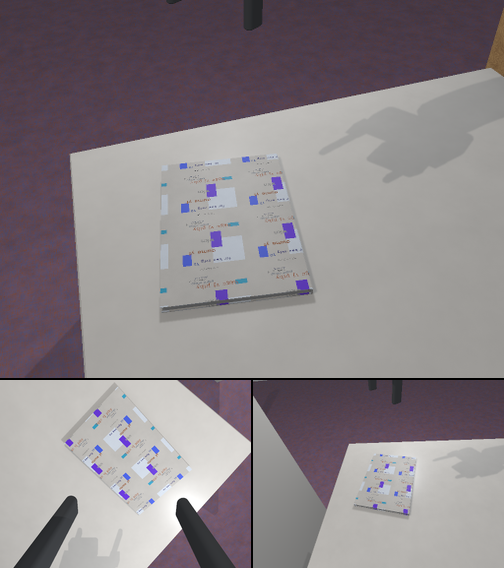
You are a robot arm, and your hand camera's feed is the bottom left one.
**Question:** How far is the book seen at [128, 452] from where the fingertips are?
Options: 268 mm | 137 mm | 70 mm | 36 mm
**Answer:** 268 mm

